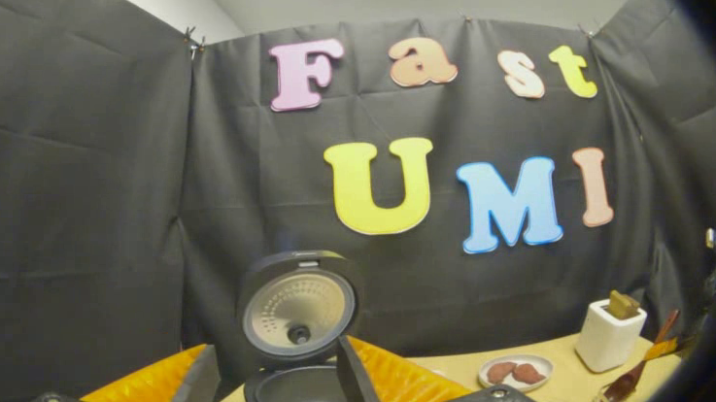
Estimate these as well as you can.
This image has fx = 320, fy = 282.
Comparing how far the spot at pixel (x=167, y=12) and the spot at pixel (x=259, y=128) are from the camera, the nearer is the spot at pixel (x=259, y=128).
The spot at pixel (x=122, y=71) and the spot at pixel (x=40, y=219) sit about 657mm from each other.
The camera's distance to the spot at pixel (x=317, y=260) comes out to 521mm.
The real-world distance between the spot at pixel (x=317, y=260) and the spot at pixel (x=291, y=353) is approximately 240mm.
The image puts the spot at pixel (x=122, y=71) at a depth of 750mm.
